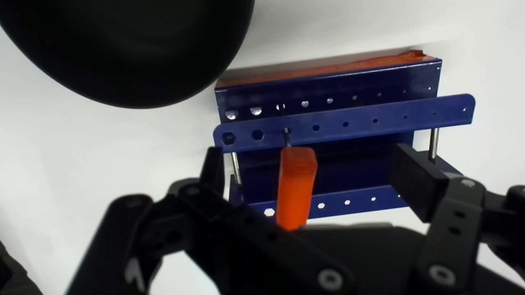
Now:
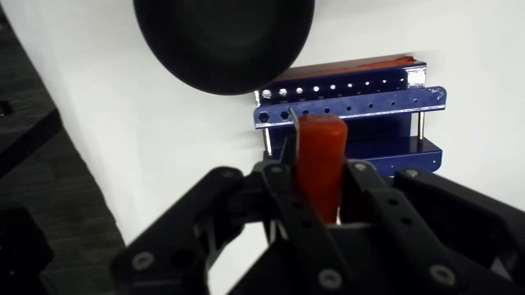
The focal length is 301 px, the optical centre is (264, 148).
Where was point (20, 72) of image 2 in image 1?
out of view
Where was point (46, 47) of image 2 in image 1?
out of view
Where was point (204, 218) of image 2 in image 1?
on the gripper
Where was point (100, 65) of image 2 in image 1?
out of view
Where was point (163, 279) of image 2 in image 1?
on the gripper
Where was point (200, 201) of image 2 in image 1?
on the gripper
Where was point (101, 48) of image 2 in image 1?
out of view
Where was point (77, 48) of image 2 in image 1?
out of view
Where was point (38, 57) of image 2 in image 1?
out of view
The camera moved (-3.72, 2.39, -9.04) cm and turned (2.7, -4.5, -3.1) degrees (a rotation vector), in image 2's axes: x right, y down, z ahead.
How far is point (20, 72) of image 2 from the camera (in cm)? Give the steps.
Match in image 1: out of view, so can't triangulate
Depth ≈ 125.1 cm
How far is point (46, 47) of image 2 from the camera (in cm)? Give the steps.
Match in image 1: out of view, so can't triangulate
Depth ≈ 35.5 cm
